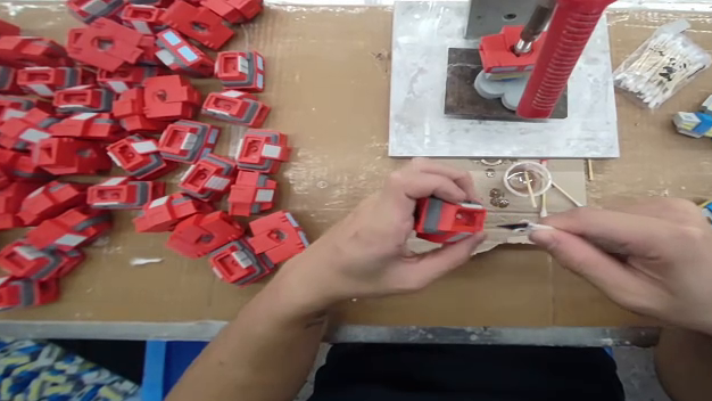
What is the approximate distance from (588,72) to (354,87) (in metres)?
0.215

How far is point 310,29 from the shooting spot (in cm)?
33.2

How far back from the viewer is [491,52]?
20.4 cm

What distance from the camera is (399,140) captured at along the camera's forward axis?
0.987 feet

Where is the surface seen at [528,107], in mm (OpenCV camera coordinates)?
(90, -63, 166)

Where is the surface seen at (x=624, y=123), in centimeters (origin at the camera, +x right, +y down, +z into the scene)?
(24.4, -9.0, 27.1)

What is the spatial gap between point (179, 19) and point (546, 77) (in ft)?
1.052

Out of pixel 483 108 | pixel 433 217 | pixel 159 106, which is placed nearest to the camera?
pixel 433 217

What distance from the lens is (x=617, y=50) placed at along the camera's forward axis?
0.872 ft

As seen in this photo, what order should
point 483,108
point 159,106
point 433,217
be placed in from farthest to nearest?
1. point 159,106
2. point 483,108
3. point 433,217

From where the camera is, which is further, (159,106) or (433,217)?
(159,106)

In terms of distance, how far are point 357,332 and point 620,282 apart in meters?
0.242

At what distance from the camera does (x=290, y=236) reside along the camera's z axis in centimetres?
31.9

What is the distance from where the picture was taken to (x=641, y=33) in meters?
0.260

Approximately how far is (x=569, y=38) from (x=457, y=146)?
173 mm

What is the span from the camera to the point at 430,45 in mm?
291

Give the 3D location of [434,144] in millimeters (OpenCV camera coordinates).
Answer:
(66, -62, 293)

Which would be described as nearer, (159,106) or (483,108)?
(483,108)

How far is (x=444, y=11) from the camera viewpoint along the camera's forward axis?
28.7cm

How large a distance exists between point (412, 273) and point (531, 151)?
0.555 feet

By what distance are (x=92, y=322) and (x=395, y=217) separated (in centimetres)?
33.8

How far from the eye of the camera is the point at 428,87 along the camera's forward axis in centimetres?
29.4
